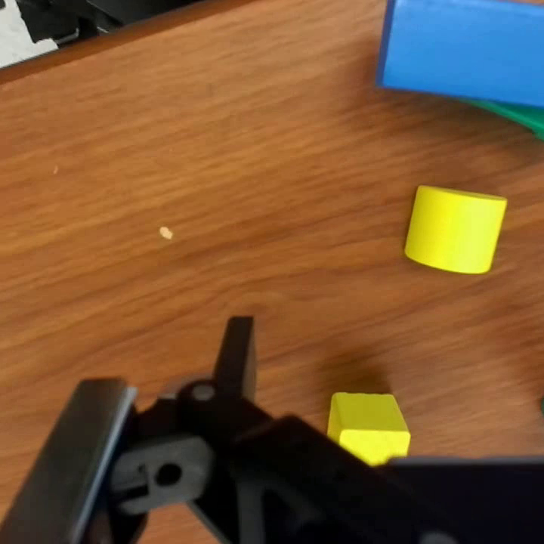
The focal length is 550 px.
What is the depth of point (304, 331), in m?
0.24
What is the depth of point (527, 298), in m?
0.24
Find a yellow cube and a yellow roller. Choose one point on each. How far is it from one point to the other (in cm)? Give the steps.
Yellow cube: pixel (366, 423), depth ≈ 21.7 cm
Yellow roller: pixel (455, 231), depth ≈ 20.8 cm
Offset across the image ≈ 8.1 cm
Depth offset = 21.7 − 20.8 = 0.9 cm
Distance = √(offset across the image² + depth offset²) = √(8.1² + 0.9²) = 8.1 cm
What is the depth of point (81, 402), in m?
0.11
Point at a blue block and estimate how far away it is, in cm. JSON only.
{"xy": [525, 61], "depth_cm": 16.1}
